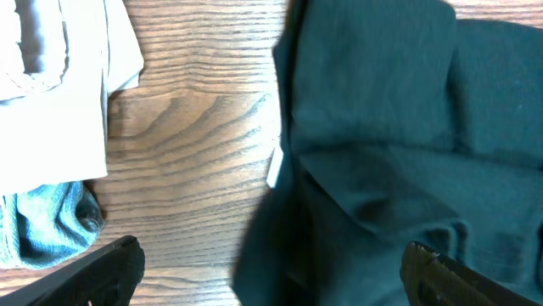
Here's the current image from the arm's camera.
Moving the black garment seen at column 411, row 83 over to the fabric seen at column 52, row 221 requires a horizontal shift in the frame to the left.
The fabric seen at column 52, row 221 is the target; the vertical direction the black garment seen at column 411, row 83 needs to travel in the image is down.
